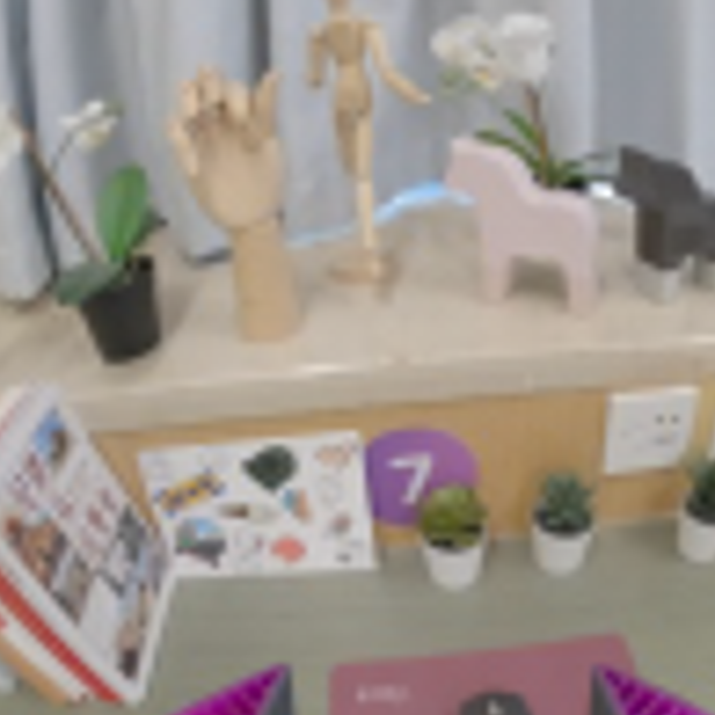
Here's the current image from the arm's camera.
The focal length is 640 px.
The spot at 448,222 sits 83 cm from the camera.
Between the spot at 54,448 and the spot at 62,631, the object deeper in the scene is the spot at 54,448.
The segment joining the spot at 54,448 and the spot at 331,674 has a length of 31 cm.
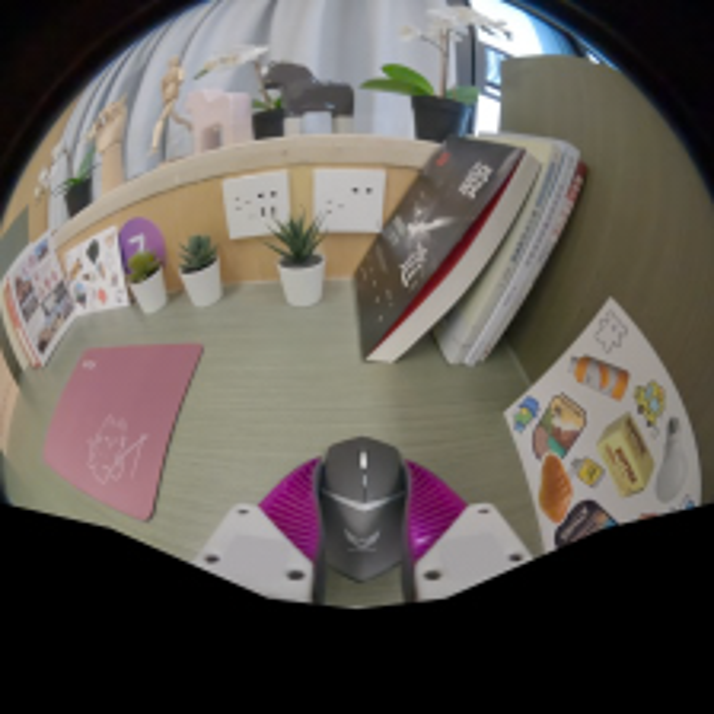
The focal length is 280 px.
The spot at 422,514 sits 10 cm from the camera.
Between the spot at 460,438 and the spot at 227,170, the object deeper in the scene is the spot at 227,170.
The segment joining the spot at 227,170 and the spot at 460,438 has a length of 40 cm.
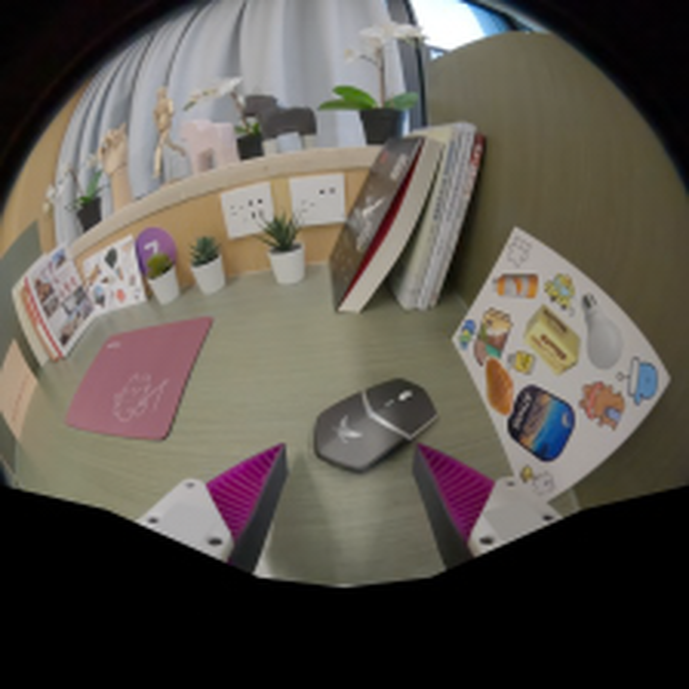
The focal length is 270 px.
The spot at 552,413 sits 15 cm from the camera.
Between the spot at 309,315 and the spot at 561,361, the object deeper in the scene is the spot at 309,315.
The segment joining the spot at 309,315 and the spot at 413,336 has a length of 14 cm.
